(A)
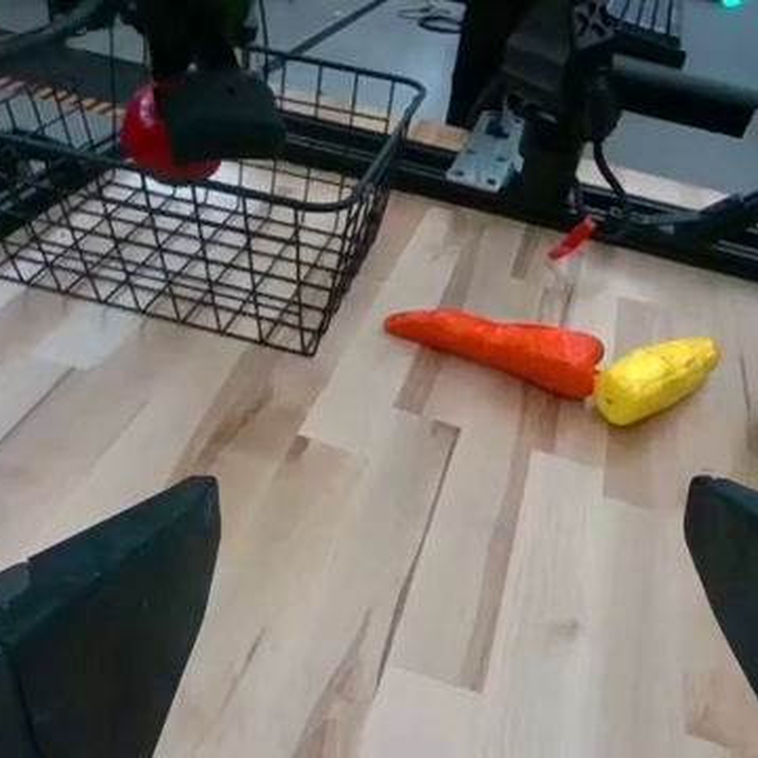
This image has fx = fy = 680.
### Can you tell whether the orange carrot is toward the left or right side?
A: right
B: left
A

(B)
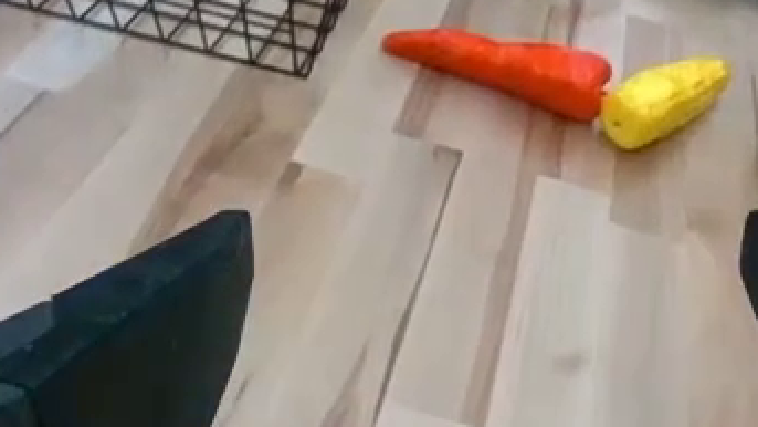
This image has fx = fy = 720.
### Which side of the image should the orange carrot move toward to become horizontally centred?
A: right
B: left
B

